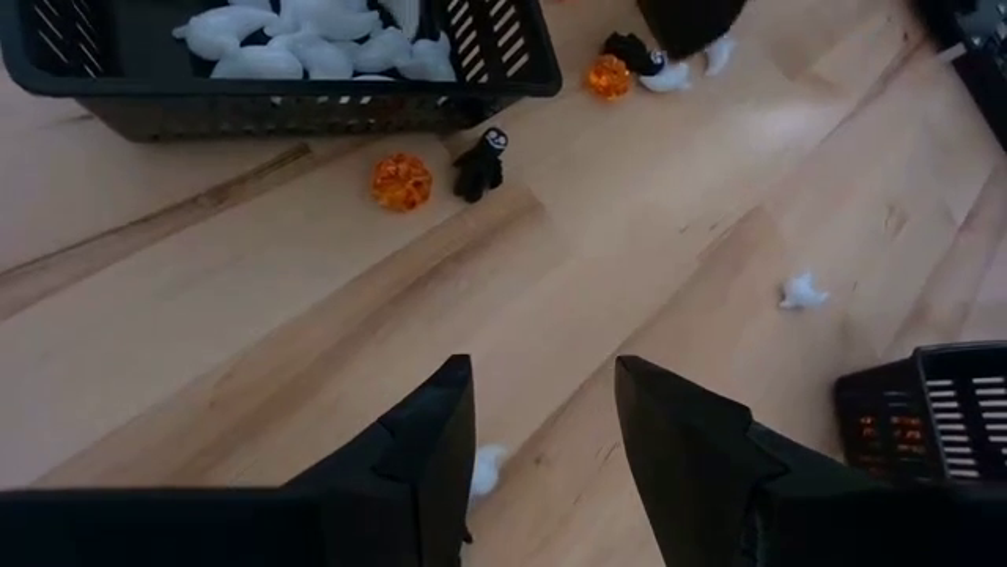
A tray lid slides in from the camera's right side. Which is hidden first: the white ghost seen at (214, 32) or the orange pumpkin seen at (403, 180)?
The orange pumpkin

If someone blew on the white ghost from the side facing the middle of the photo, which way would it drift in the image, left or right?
Left

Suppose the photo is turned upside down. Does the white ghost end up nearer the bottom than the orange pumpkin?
Yes

